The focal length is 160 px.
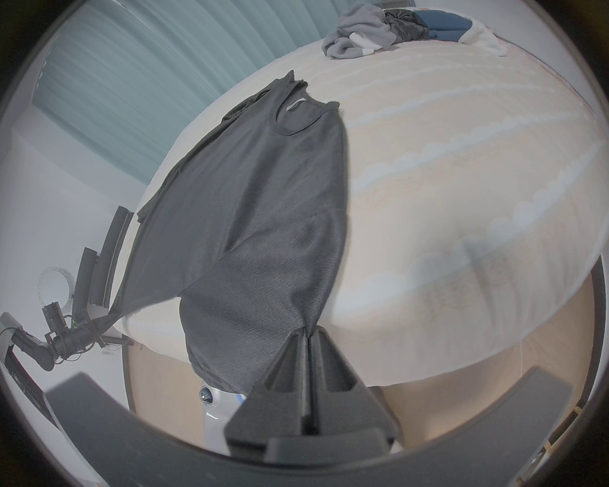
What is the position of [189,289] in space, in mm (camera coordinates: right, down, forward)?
(-118, 47, 146)

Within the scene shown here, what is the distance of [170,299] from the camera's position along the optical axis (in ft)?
0.550

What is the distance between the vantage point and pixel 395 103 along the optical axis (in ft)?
0.428

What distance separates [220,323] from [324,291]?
86 millimetres

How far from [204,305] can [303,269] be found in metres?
0.099

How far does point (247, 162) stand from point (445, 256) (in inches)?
8.18

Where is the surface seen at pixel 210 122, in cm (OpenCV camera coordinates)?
(-34.6, -44.7, 47.0)

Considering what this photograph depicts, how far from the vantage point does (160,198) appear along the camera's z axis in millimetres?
349

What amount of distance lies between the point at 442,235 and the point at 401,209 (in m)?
0.030

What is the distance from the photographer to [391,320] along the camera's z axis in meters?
0.080

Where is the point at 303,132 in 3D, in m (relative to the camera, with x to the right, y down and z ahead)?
(-0.001, -0.119, 0.155)

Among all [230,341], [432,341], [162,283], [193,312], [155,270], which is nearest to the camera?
[432,341]

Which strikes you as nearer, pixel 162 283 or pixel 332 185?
pixel 332 185

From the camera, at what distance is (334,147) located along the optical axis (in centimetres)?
13.3

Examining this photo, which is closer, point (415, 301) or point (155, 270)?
point (415, 301)

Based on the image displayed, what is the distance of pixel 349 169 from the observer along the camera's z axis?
0.124 m

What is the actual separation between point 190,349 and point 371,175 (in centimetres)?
21.8

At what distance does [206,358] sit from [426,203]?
0.201m

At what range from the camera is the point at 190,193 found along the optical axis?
0.240 meters

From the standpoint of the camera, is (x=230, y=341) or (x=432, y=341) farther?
(x=230, y=341)

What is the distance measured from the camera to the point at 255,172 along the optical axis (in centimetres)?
15.7

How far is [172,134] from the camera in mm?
1245

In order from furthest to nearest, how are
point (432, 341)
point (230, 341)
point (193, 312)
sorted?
point (193, 312) > point (230, 341) > point (432, 341)
